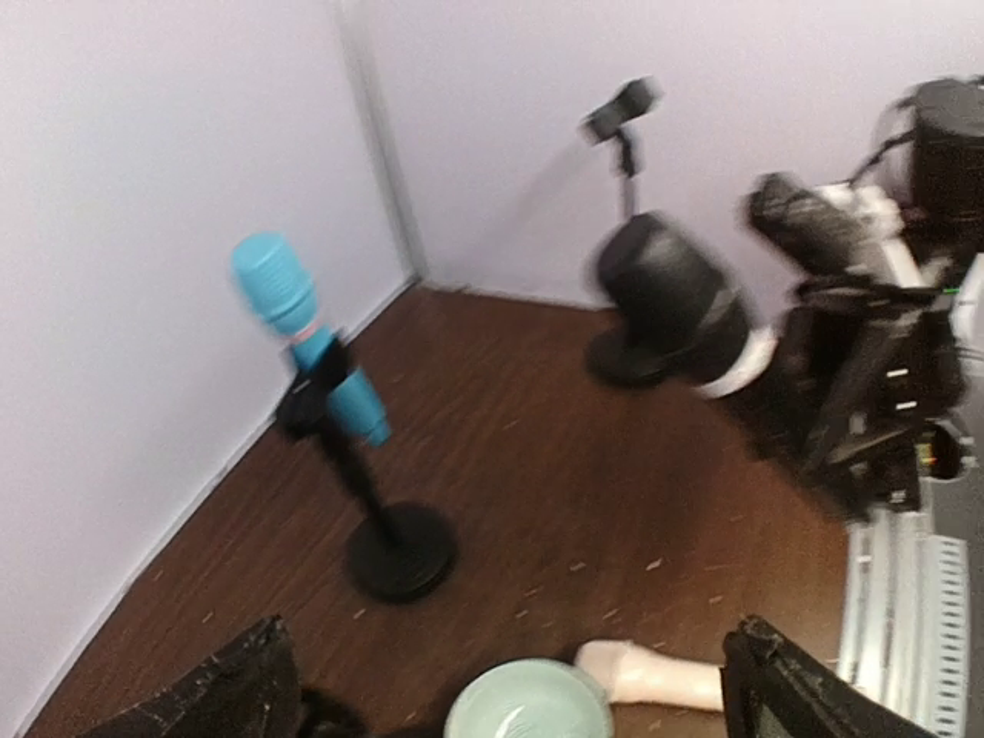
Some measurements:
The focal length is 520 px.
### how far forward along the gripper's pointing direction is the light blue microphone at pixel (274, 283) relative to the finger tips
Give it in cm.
Around 21.5 cm to go.

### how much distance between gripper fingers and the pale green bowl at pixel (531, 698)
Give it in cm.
Estimated at 29.9 cm.

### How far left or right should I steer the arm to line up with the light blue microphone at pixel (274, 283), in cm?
Roughly 13.9 cm left.

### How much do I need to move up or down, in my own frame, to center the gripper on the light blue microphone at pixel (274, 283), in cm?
Moving 2.6 cm up aligns it.

